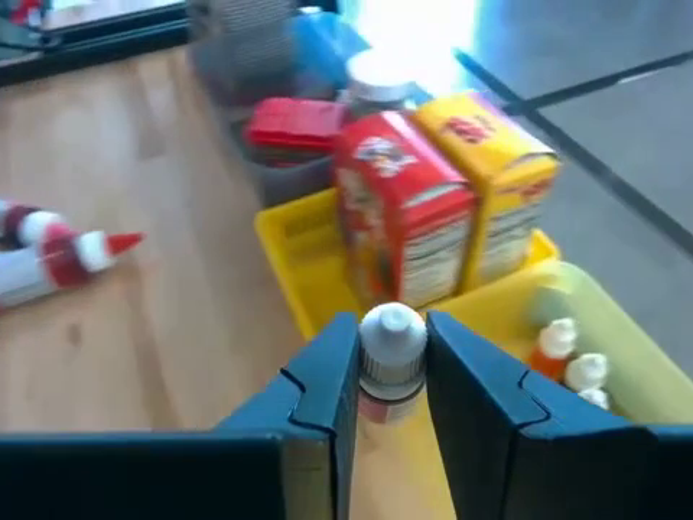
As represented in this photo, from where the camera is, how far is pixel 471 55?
85.04 inches

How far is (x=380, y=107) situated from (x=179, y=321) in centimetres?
19.3

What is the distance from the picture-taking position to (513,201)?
22.2 cm

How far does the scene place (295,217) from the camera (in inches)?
11.94

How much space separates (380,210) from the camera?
22.1cm

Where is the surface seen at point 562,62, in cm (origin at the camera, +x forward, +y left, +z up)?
(208.4, -97.8, 89.3)

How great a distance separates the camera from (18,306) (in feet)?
1.075

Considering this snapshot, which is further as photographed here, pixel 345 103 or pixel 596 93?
pixel 596 93

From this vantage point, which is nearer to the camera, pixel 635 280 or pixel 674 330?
pixel 674 330

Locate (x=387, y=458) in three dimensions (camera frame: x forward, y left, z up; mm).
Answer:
(254, -22, -108)

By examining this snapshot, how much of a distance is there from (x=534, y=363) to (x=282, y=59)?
351mm

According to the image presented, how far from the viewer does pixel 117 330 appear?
313mm

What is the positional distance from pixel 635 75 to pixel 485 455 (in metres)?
2.429

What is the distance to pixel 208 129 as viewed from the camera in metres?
0.453

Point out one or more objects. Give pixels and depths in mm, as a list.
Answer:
- red box [397,205]: 203 mm
- yellow box [491,156]: 214 mm
- small white-capped bottle [390,351]: 96 mm

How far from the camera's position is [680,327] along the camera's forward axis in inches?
48.14

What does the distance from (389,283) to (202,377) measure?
0.133 metres

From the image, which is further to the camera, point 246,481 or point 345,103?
point 345,103
